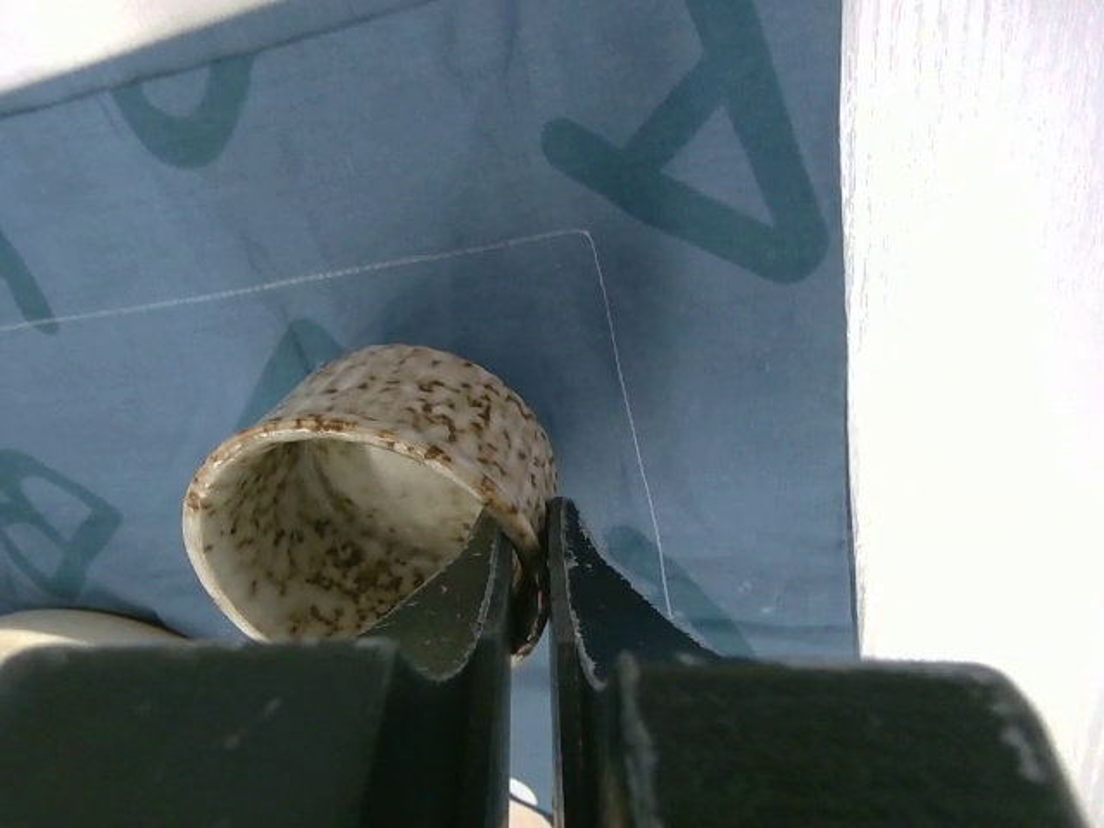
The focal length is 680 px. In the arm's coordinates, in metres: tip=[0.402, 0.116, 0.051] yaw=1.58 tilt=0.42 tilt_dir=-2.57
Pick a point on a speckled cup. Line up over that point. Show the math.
Speckled cup: pixel (388, 432)
Where the gripper would land: (563, 441)
Error right in the picture ≈ -0.020 m
Error up in the picture ≈ 0.032 m
Picture right, in the arm's axes = (cos(yaw), sin(yaw)) = (cos(1.58), sin(1.58)) = (-0.009, 1.000)
Picture up, in the arm's axes = (-sin(yaw), cos(yaw)) = (-1.000, -0.009)
Move = error right × picture right + error up × picture up = -0.020 × (-0.009, 1.000) + 0.032 × (-1.000, -0.009) = (-0.032, -0.020) m
Target = tip + move = (0.402, 0.116) + (-0.032, -0.020) = (0.370, 0.096) m
Length of the move = √((-0.032)² + (-0.020)²) = 0.038 m
Lined up before moving (within 0.02 m)? 0.038 ≥ 0.02, so no
